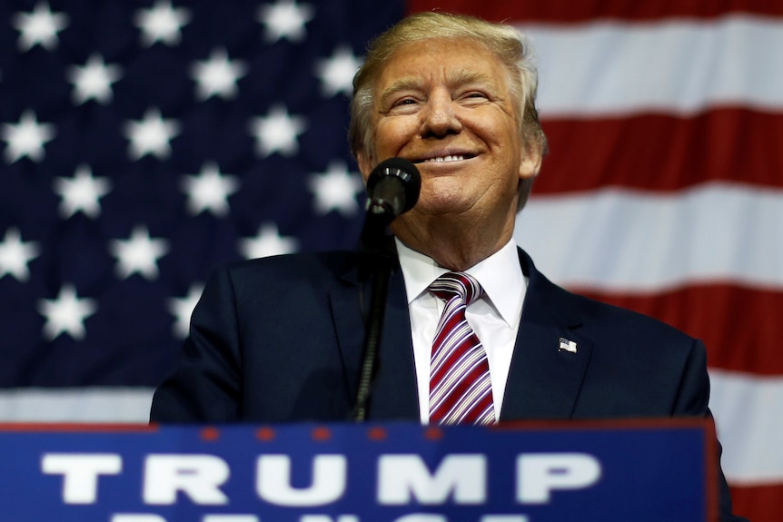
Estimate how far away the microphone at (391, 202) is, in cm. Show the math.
Opposite edges: (394, 157), (383, 248)
Real size parallel to the image plane ≈ 9.1 cm
Size in pixels = √((394 - 383)² + (248 - 157)²) = 92 px
Focal length ≈ 5310 px
Distance = focal length × real size / size in pixels = 5310 × 9.1 / 92 = 525.2 cm
